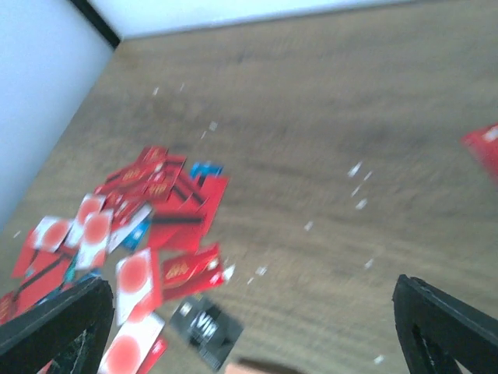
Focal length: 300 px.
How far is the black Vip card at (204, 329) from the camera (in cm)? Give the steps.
Physical size ≈ 5.0 cm
Edge pixels: (192, 346), (220, 309)
Size in the image = √((220 - 192)² + (346 - 309)²) = 46 px
Distance from the camera = focal length × physical size / size in the image = 300 × 5.0 / 46 = 32.6 cm
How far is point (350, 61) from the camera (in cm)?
44.0
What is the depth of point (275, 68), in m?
0.49
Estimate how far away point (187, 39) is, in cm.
63.3
